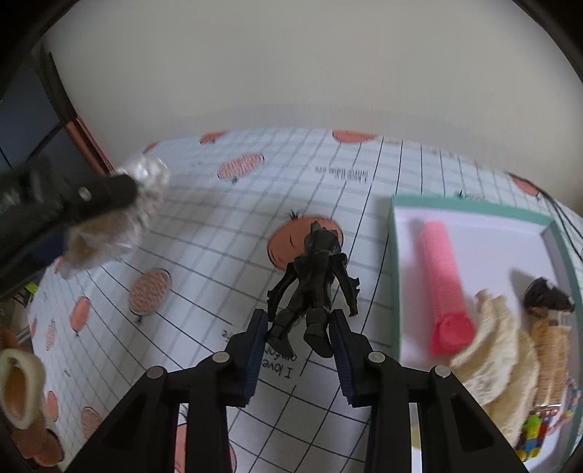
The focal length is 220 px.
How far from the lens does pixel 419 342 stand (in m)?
0.14

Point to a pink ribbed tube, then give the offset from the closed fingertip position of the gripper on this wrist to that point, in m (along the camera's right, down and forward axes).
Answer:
(441, 276), offset (0.105, -0.022, 0.008)

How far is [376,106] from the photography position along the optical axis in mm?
290

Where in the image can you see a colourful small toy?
(532, 436)

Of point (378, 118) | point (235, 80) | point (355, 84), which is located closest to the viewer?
point (355, 84)

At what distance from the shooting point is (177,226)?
0.27m

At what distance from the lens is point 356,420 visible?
0.393 ft

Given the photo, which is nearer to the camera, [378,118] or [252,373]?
[252,373]

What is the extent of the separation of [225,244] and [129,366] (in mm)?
175

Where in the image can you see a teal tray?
(393, 255)

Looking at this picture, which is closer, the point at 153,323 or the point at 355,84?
the point at 153,323

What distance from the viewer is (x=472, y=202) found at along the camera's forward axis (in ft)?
0.53

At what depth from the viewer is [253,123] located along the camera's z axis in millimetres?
410

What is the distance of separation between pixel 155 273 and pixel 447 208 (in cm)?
32.2

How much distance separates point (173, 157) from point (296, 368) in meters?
0.48

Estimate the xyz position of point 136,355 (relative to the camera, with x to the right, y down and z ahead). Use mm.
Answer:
(-166, 103, 174)

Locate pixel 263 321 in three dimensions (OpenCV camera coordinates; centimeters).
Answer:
(-1.5, 3.1, 10.5)

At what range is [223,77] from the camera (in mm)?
342

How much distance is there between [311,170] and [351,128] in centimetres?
15.6

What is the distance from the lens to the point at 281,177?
0.887 ft
